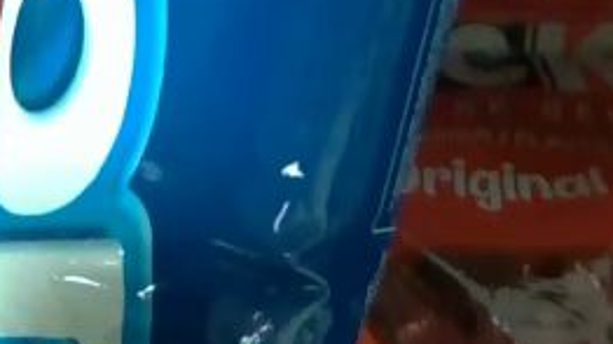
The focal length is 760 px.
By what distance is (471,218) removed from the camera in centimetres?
11.9

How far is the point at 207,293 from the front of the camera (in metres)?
0.057

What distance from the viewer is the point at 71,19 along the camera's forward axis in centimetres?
5.9

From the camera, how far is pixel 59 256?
0.188ft

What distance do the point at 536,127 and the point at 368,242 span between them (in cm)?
7.0

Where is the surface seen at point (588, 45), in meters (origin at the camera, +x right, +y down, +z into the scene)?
(0.040, -0.018, 0.126)

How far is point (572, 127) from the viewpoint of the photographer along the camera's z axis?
12.5 cm

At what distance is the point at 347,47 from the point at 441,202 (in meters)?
0.065

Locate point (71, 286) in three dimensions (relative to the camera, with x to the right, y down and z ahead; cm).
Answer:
(-1.8, 0.9, 5.7)

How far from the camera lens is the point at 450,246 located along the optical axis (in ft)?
0.386

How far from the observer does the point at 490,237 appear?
0.118 metres

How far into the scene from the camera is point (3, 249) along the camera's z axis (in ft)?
0.195

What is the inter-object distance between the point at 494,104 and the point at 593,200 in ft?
0.064

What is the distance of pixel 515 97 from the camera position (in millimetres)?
124

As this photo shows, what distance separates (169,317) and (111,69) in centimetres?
2.0

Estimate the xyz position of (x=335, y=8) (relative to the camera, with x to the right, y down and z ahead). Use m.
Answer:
(0.002, -0.012, 0.058)

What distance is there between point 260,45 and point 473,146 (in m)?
0.071
